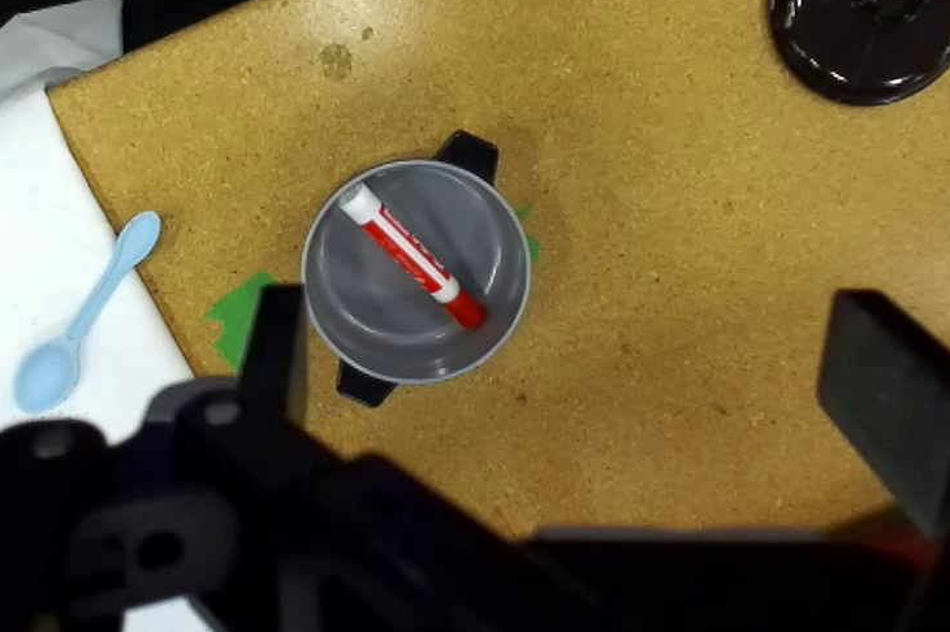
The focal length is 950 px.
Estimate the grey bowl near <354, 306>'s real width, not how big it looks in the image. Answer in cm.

About 13.3 cm.

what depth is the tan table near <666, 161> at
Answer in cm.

About 57.0 cm.

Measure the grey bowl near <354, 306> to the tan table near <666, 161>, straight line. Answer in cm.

About 20.6 cm.

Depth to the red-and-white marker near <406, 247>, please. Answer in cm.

About 52.2 cm.

